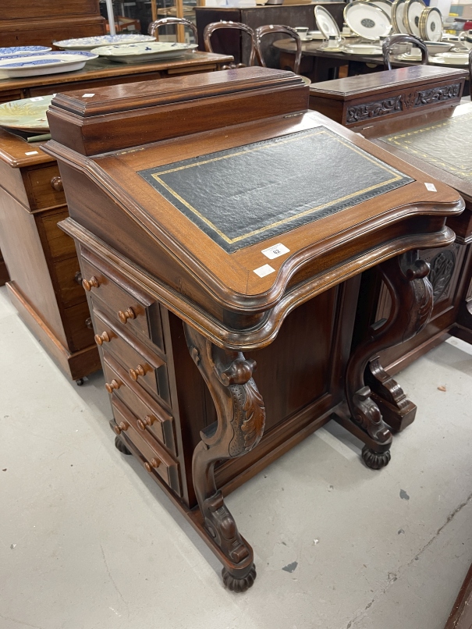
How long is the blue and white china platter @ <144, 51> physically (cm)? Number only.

42

